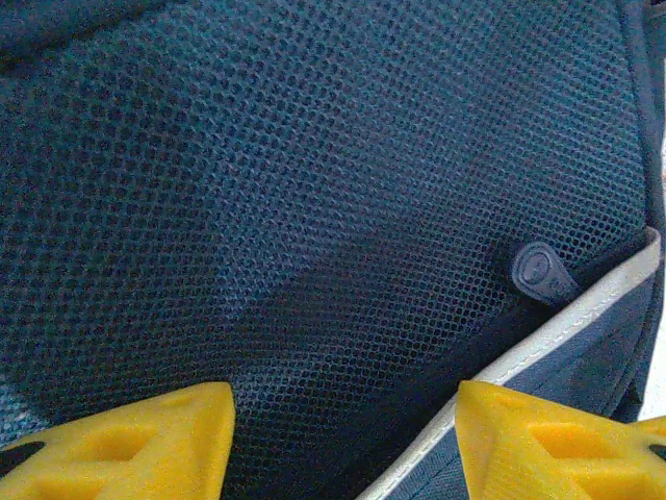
So how far away from us is pixel (517, 380) in this picture? A rough figure will do. Say it as you would aloud. Eleven centimetres
How much depth separates pixel (236, 157) from pixel (541, 148)? A rough figure will do. Say it as you would aloud. Three centimetres
Along the viewing direction, how far away is pixel (319, 471)? A rough figure will do. Say it as you would aloud. Eleven centimetres
Estimate the camera's range to pixel (42, 321). A rough figure will do. Say it as you would aloud. Eight centimetres
What's the range from the camera to pixel (445, 199)? A rough figure will do. Say it as you would aloud. Eleven centimetres
Along the viewing direction, how far away is pixel (543, 434)? A rough figure will do. Say it as you would aloud. Seven centimetres
